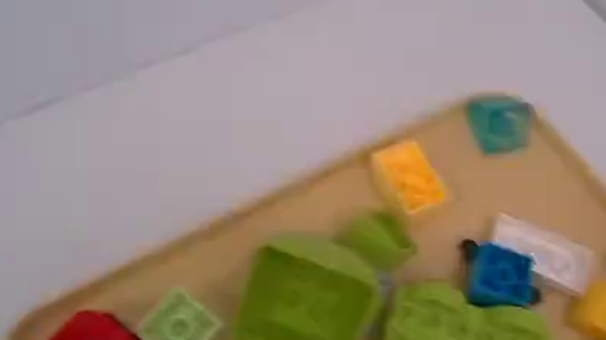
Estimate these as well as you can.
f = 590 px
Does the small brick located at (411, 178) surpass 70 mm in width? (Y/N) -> N
